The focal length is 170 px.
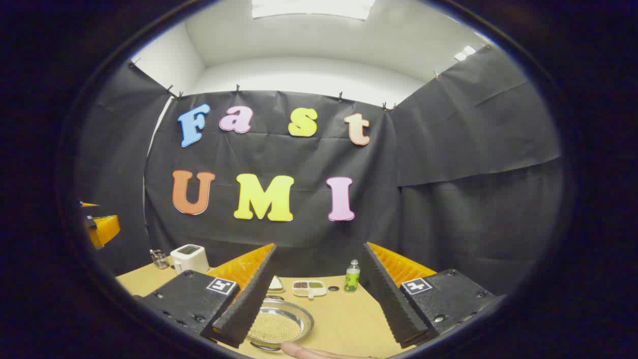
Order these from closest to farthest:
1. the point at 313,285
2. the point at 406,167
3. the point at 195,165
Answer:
the point at 313,285 → the point at 195,165 → the point at 406,167

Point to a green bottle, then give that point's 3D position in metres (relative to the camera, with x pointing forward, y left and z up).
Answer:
(352, 275), at (0.590, -0.148, -0.477)

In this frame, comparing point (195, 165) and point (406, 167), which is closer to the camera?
point (195, 165)

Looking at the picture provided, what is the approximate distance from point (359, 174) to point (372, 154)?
0.654ft

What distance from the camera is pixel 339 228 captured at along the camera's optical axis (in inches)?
39.33

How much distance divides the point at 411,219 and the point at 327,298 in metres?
0.725

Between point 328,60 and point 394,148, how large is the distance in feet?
5.643

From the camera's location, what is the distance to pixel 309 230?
0.969 metres

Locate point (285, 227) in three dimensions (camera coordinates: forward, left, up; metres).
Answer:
(0.953, 0.203, -0.335)

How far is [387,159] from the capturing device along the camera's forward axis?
1.141 m

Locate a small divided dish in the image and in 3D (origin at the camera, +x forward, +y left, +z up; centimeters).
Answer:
[309, 287], at (63.5, 4.4, -59.7)

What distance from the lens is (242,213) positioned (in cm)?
91.5

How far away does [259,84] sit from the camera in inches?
53.81

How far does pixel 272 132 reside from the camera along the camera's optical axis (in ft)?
3.596

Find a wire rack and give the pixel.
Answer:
(156,259)

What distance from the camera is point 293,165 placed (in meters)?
1.067

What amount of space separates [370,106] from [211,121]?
131.6 cm

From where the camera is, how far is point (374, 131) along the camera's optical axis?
3.892 ft

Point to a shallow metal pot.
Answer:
(279, 324)

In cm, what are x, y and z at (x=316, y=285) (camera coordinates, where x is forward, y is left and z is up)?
(66.3, 1.2, -60.1)

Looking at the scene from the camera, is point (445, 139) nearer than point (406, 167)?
Yes
